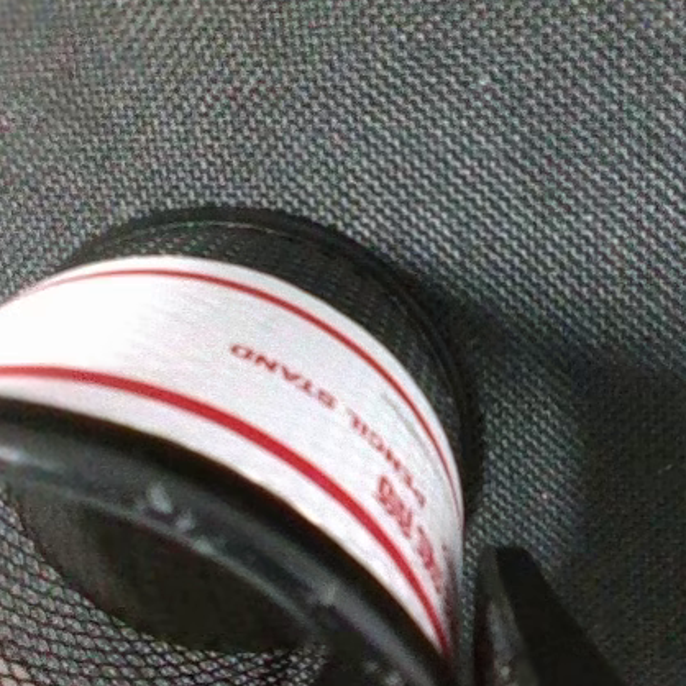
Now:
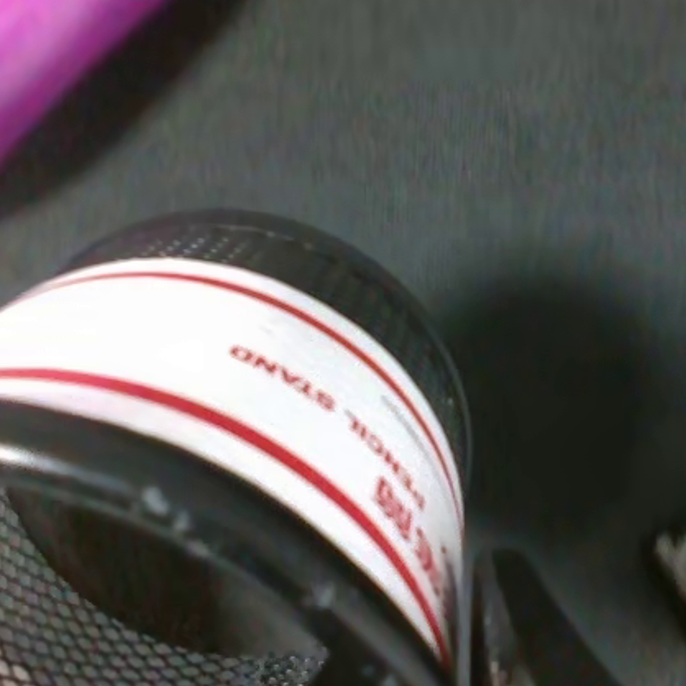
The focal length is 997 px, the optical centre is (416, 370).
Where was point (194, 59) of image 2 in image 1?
out of view
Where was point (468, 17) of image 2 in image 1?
out of view
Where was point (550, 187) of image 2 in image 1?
out of view
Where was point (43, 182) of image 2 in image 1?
out of view
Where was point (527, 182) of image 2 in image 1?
out of view
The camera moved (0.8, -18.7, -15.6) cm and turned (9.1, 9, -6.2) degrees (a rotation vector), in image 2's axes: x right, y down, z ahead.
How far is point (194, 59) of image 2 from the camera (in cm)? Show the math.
Same point in image 1: out of view, so can't triangulate
Estimated depth ≈ 27.8 cm
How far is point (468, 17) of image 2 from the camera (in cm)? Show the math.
Same point in image 1: out of view, so can't triangulate
Estimated depth ≈ 27.6 cm
